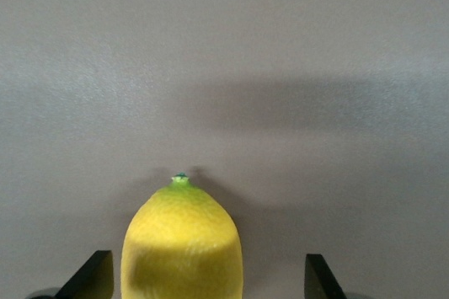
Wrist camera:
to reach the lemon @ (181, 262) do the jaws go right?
no
